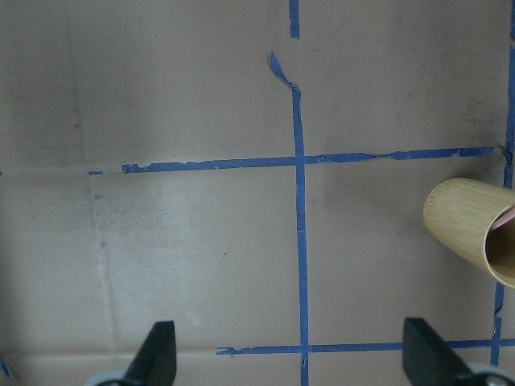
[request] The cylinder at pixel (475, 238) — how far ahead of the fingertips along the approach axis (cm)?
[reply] 15.9
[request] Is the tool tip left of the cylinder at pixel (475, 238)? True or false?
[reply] True
